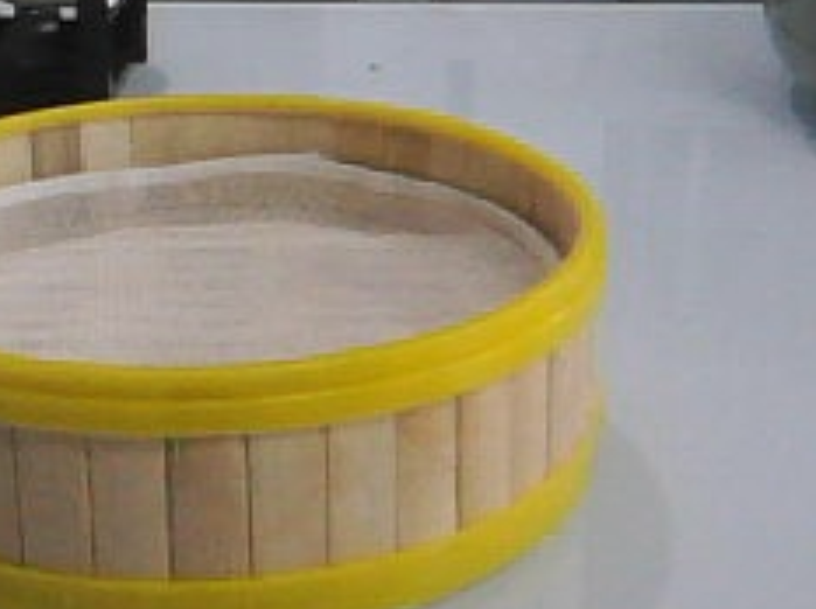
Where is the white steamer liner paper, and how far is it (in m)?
(190, 260), 0.546 m
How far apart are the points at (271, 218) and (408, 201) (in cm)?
4.7
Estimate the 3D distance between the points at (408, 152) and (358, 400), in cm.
18.8
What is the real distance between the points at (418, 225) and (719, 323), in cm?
10.6
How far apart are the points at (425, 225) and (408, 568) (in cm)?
17.4
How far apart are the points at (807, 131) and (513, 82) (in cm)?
14.6
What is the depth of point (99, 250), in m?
0.548
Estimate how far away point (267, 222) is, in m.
0.572
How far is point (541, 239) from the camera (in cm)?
51.0
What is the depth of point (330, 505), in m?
0.394
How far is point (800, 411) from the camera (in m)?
0.512
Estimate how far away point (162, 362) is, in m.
0.477
